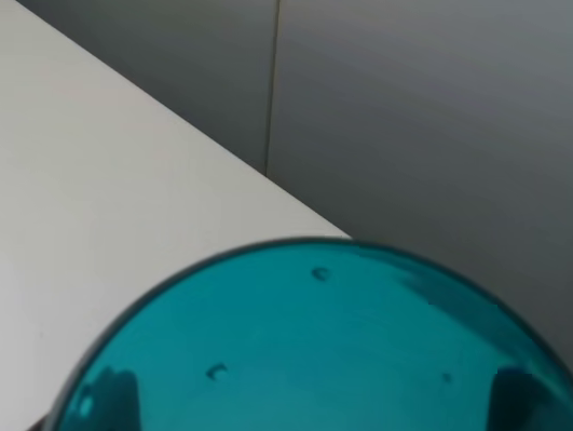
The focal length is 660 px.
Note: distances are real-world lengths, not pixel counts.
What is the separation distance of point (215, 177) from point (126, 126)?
3.14 inches

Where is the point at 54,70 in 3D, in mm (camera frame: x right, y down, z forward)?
(-175, -109, 504)

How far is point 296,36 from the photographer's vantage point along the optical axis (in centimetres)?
51.8

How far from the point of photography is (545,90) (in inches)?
16.10

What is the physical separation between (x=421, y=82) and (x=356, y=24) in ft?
0.207

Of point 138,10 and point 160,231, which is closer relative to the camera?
point 160,231

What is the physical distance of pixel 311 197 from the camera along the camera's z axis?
62.0cm

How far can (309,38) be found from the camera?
1.676ft

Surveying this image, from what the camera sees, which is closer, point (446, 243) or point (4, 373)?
point (4, 373)

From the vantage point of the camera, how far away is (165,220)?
41.7 cm

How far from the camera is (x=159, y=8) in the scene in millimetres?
605

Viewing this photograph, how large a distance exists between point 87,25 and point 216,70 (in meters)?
0.181

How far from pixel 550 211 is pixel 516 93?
8.9cm

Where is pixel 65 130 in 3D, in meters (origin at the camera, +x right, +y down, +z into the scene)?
(-0.154, -0.059, 0.463)

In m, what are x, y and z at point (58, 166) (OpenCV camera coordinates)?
(-0.151, -0.032, 0.441)

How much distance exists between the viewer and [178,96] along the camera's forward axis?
2.191ft

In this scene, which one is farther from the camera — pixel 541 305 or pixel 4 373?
pixel 541 305

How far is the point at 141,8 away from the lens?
0.621 meters

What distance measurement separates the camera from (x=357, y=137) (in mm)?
537

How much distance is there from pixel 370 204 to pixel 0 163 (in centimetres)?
29.4

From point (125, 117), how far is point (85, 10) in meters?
0.262
